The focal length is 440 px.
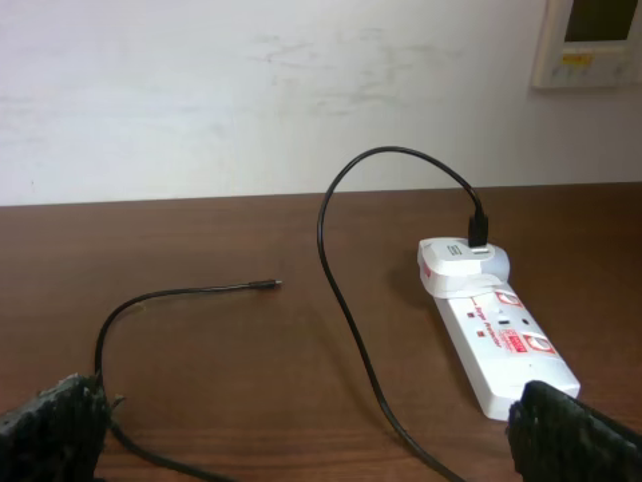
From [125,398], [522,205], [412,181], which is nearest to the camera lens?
[125,398]

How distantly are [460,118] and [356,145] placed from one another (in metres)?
0.146

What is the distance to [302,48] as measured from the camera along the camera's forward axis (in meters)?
0.534

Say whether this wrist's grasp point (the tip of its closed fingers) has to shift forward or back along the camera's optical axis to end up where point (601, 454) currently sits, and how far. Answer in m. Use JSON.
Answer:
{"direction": "back", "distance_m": 0.026}

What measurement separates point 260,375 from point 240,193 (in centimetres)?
34.9

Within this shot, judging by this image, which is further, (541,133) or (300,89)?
(541,133)

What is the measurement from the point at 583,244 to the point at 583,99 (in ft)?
0.734

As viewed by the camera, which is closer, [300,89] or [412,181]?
[300,89]

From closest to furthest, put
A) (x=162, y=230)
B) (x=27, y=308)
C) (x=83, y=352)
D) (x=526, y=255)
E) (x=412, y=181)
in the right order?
(x=83, y=352) → (x=27, y=308) → (x=526, y=255) → (x=162, y=230) → (x=412, y=181)

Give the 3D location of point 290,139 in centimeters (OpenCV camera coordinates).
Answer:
(-4.1, -13.7, 59.0)

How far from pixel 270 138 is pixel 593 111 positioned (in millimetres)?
447

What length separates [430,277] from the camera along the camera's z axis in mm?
366

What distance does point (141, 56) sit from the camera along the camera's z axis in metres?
0.524

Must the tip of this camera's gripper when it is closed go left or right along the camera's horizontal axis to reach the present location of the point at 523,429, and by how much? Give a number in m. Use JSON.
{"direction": "right", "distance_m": 0.045}

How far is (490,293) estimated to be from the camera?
36.4 cm

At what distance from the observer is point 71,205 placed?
0.606 m

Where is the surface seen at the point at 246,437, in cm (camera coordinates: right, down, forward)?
(-4.8, 12.8, 28.1)

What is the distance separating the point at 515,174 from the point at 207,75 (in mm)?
453

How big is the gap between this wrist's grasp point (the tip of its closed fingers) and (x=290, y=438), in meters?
0.208

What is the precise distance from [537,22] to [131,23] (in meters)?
0.494

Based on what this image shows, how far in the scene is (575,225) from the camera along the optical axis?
541 mm

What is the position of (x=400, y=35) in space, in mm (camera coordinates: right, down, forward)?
(98, -254, 535)

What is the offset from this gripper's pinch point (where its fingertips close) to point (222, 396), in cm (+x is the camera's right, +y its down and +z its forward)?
(-6.9, 7.7, 21.5)

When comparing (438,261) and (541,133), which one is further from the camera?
(541,133)

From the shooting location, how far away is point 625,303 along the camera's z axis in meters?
0.403

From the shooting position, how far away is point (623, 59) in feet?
1.844

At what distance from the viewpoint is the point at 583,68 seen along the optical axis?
56.3 cm
